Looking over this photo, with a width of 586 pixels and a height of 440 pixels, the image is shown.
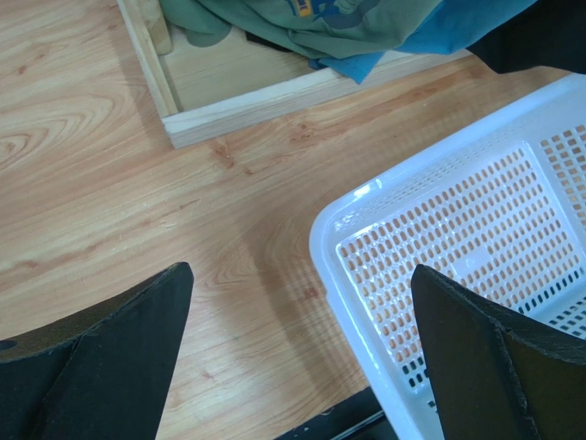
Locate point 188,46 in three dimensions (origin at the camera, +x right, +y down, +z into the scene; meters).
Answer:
(-0.109, -0.181, 0.415)

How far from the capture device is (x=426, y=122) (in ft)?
1.48

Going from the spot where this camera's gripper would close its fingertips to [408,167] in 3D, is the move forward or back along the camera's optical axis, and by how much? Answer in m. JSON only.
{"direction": "forward", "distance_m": 0.179}

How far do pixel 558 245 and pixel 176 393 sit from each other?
0.45 meters

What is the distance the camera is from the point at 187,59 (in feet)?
1.36

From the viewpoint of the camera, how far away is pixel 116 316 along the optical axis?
9.3 centimetres

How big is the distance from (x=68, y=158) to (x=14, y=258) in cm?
10.6

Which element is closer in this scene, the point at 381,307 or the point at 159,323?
the point at 159,323

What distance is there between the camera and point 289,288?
1.344ft

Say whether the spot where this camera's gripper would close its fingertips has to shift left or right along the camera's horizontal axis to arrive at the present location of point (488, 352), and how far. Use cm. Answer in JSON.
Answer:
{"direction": "right", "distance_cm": 4.0}

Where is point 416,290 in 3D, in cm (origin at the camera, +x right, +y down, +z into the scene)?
(4.4, 2.5, 14.1)

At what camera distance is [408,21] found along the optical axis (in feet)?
0.98

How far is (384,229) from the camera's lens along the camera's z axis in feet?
1.40

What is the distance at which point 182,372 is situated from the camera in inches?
15.19

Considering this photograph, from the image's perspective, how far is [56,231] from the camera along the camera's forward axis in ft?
1.26

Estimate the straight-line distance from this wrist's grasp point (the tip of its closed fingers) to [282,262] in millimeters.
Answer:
264

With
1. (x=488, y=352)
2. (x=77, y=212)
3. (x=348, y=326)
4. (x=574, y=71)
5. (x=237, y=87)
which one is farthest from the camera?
(x=237, y=87)

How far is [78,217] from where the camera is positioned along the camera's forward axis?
38.7 centimetres

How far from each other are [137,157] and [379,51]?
252mm

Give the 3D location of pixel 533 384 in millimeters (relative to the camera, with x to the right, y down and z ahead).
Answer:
(43, 30, 69)

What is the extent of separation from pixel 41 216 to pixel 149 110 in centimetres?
14.5

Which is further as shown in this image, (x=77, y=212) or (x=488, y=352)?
(x=77, y=212)

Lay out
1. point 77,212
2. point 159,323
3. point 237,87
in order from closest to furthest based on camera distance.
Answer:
point 159,323 → point 77,212 → point 237,87

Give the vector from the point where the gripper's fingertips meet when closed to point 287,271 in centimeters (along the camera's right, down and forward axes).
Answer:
(-0.8, 3.2, 26.2)

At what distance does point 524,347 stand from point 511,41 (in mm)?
390

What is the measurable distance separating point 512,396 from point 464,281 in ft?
1.27

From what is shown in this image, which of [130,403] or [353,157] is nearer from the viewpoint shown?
[130,403]
